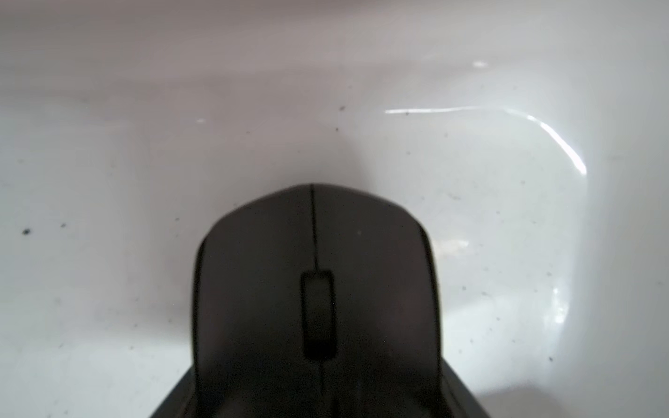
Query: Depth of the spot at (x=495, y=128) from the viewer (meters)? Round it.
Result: 0.08 m
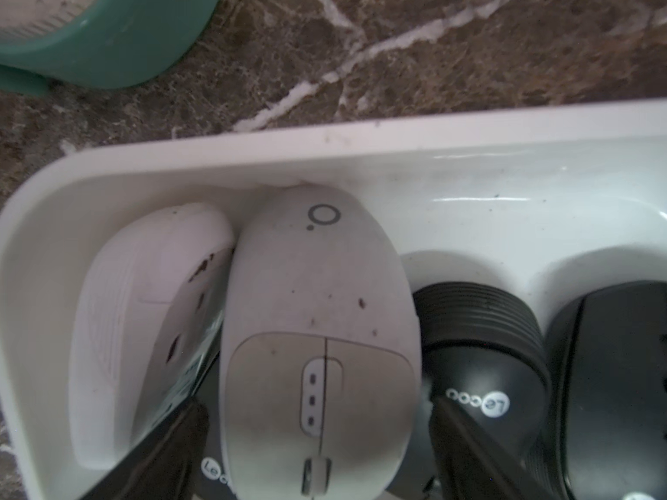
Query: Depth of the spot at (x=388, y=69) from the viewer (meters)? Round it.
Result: 0.11 m
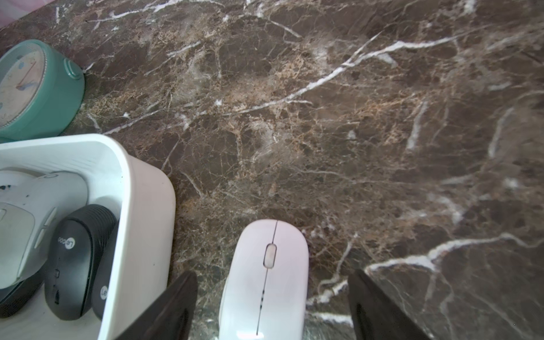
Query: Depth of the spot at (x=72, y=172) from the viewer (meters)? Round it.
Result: 0.21 m
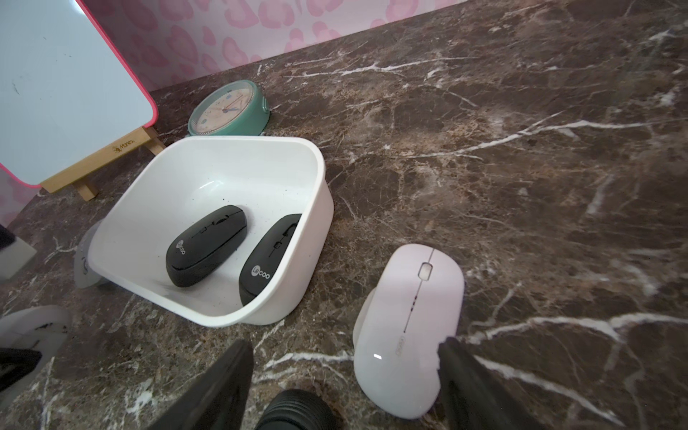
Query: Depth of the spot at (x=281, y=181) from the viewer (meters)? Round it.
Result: 0.28 m
